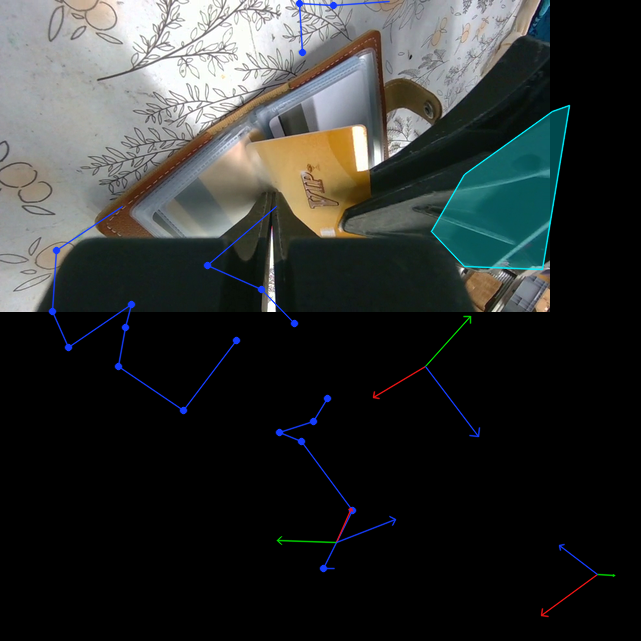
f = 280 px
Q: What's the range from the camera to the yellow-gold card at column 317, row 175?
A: It's about 0.137 m away.
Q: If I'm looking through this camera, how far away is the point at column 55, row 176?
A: Estimated at 0.097 m.
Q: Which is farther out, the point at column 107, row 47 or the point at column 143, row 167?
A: That would be the point at column 143, row 167.
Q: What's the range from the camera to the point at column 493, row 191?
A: 0.126 m from the camera.
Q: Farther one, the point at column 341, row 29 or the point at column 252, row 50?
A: The point at column 341, row 29 is further away.
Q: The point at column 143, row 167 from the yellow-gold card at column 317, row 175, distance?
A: Just about 0.079 m.
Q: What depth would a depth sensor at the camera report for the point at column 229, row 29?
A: Looks like 0.112 m.
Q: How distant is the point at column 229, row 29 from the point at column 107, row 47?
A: Roughly 0.045 m.
